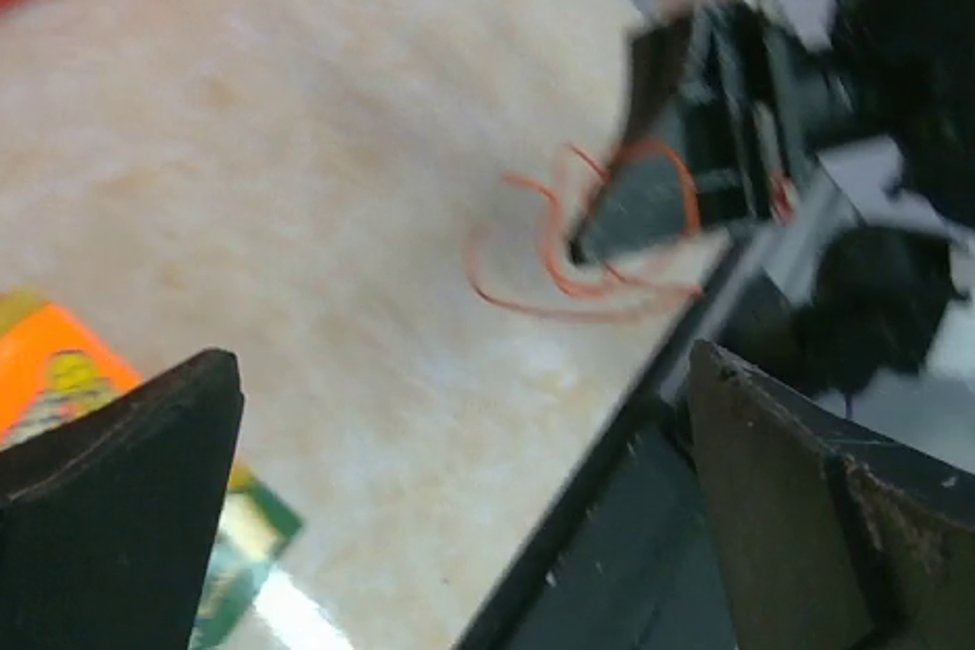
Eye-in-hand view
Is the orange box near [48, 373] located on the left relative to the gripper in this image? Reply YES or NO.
YES
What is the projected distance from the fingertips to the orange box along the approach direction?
Close to 5.4 cm.
